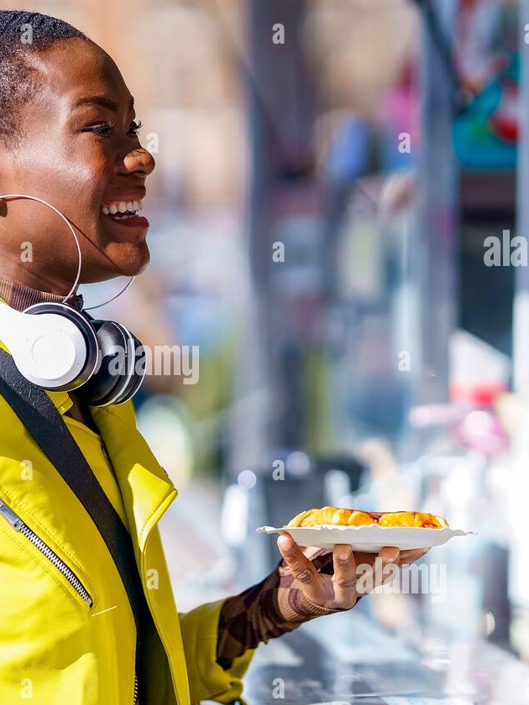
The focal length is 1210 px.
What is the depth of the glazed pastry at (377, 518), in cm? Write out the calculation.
Edges: (292, 519), (446, 521)
Real size ≈ 20.0 cm
Size in the image = √((446 - 292)² + (521 - 519)²) = 154 px
Depth = focal length · real size / size in the image = 1210 · 20.0 / 154 = 157.1 cm
